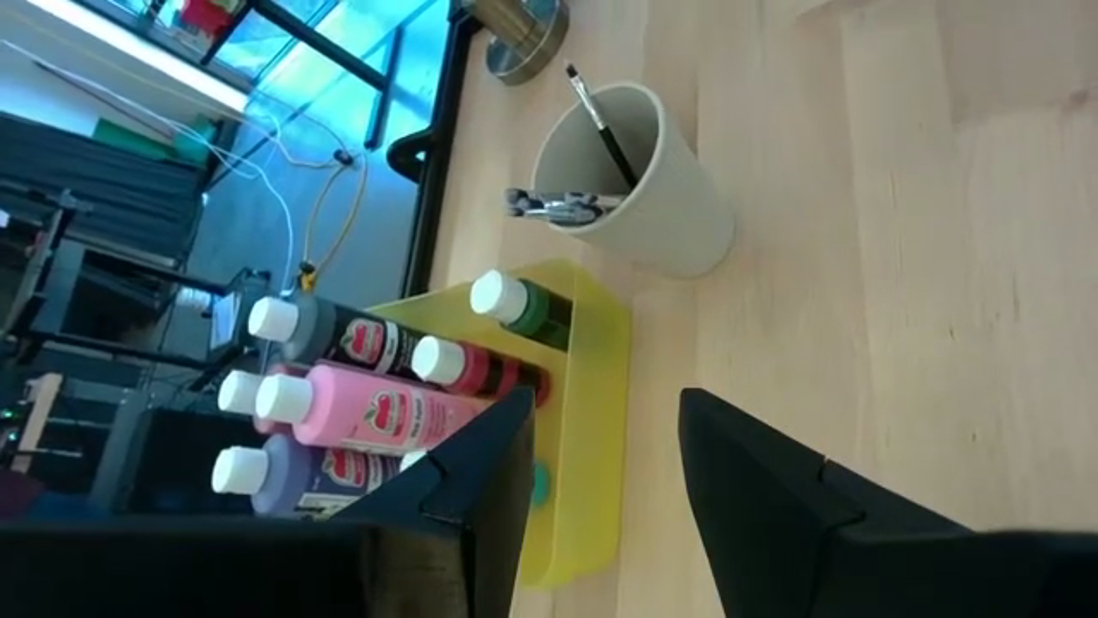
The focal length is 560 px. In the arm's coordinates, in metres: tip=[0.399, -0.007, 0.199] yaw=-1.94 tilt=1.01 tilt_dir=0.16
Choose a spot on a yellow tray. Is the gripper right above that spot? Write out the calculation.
Yellow tray: at (573, 526)
Spot straight below the gripper: (865, 513)
Error right in the image ≈ -0.130 m
Error up in the image ≈ 0.000 m
Image right, in the arm's axes = (cos(yaw), sin(yaw)) = (cos(-1.94), sin(-1.94)) = (-0.361, -0.933)
Image up, in the arm's axes = (-sin(yaw), cos(yaw)) = (0.933, -0.361)
Move = error right × image right + error up × image up = -0.130 × (-0.361, -0.933) + 0.000 × (0.933, -0.361) = (0.047, 0.121) m
New position = tip + move = (0.399, -0.007) + (0.047, 0.121) = (0.446, 0.114) m
Length of the move = √(0.047² + 0.121²) = 0.130 m
Lined up (within 0.02 m)? 0.130 ≥ 0.02, so no
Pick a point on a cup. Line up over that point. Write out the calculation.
Cup: at (669, 225)
Spot straight below the gripper: (865, 513)
Error right in the image ≈ -0.044 m
Error up in the image ≈ 0.138 m
Image right, in the arm's axes = (cos(yaw), sin(yaw)) = (cos(-1.94), sin(-1.94)) = (-0.361, -0.933)
Image up, in the arm's axes = (-sin(yaw), cos(yaw)) = (0.933, -0.361)
Move = error right × image right + error up × image up = -0.044 × (-0.361, -0.933) + 0.138 × (0.933, -0.361) = (0.145, -0.009) m
New position = tip + move = (0.399, -0.007) + (0.145, -0.009) = (0.544, -0.016) m
Length of the move = √(0.145² + (-0.009)²) = 0.145 m
Lined up to begin with (within 0.02 m)? 0.145 ≥ 0.02, so no
